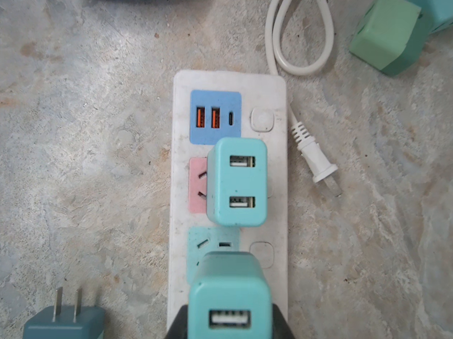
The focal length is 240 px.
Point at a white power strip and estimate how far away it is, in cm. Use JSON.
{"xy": [261, 89], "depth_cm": 18.0}
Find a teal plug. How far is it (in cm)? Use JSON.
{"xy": [63, 332], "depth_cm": 15.6}
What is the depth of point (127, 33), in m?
0.200
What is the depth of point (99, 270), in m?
0.186
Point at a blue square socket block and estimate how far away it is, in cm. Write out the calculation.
Location: (215, 107)
Edges: (190, 117), (241, 118)
Size in pixels = √((241 − 190)² + (118 − 117)²) = 51 px
True size ≈ 3.6 cm
Distance = focal length × true size ÷ size in pixels = 240 × 3.6 ÷ 51 = 16.9 cm
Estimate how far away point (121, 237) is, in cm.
18.9
